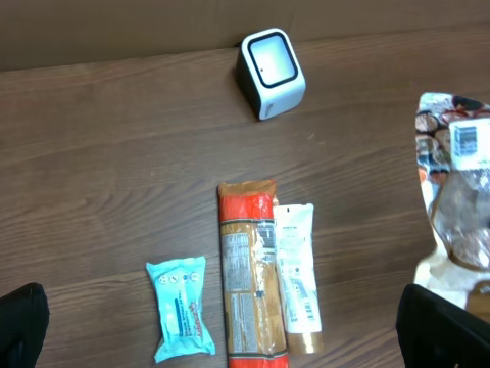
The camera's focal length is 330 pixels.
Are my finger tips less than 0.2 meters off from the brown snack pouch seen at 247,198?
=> Nope
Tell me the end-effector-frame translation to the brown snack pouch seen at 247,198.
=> 0.045 meters right, 0.170 meters down, 0.374 meters forward
